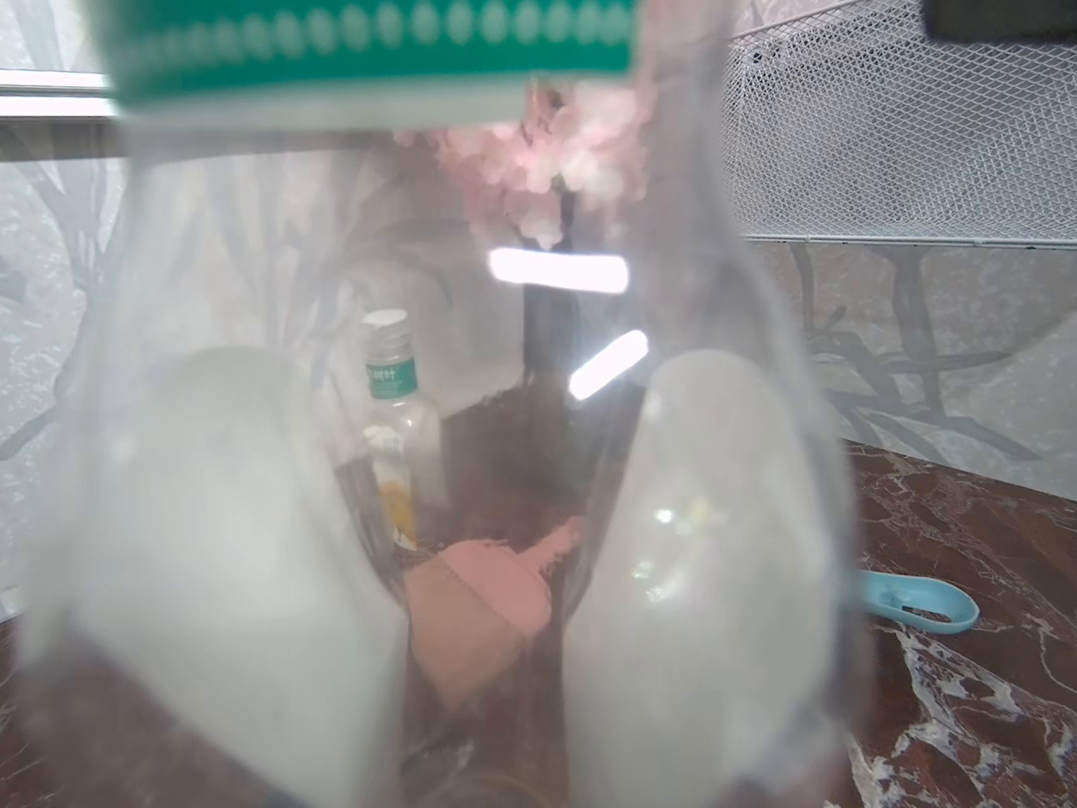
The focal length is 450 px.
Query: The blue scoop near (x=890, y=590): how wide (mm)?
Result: Roughly 33 mm
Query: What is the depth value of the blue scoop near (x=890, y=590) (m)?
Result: Roughly 0.297 m
